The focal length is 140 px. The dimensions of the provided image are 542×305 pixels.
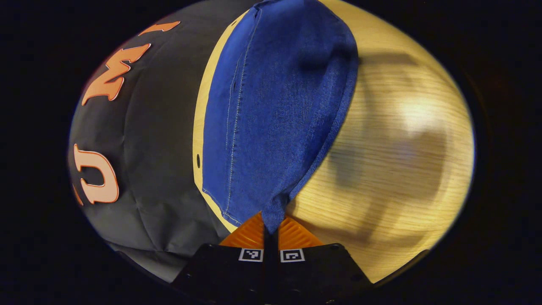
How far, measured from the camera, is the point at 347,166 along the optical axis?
0.091 meters

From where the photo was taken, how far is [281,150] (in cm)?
13.2

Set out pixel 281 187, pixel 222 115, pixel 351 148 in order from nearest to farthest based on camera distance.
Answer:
pixel 351 148 < pixel 281 187 < pixel 222 115

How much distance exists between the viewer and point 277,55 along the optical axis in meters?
0.116

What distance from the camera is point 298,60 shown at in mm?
99

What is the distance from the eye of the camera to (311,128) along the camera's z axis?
10.2 centimetres

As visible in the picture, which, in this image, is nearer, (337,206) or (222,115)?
(337,206)

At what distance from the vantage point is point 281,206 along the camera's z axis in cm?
12.0

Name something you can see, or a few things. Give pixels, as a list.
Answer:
- wooden table (394, 169)

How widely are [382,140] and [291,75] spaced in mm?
104

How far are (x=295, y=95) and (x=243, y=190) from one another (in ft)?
0.519

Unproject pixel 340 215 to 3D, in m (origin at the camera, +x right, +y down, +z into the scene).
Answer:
(0.060, 0.060, 0.096)

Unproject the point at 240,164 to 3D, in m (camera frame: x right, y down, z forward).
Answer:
(-0.042, 0.015, 0.189)

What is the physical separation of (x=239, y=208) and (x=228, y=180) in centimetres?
5.8

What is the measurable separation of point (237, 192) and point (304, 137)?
0.153 m

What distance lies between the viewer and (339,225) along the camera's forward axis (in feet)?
0.312

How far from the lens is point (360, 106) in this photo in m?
0.077

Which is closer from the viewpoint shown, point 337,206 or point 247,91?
point 337,206
